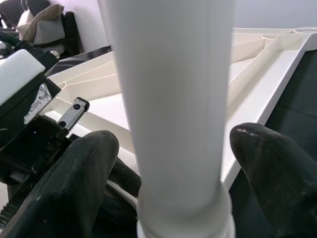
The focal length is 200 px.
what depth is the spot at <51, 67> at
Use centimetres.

The camera is separated from the spot at <51, 67> by 12.0 cm.

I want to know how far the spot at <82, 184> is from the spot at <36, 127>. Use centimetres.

Measured in 3D, the distance from the spot at <82, 184> to the spot at <36, 127> is 8.4 cm.

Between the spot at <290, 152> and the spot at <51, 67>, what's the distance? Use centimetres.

Between the spot at <290, 152> and the spot at <51, 67>, the distance is 12.6 cm.

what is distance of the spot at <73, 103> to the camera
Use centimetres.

The z-distance from the camera to the spot at <73, 103> is 15.7 cm.

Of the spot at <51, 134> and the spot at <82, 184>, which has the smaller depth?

Of the spot at <51, 134> and the spot at <82, 184>, the lower depth value goes to the spot at <82, 184>.

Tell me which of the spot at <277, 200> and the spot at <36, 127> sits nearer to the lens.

Measured from the camera, the closer of the spot at <277, 200> and the spot at <36, 127> is the spot at <277, 200>.

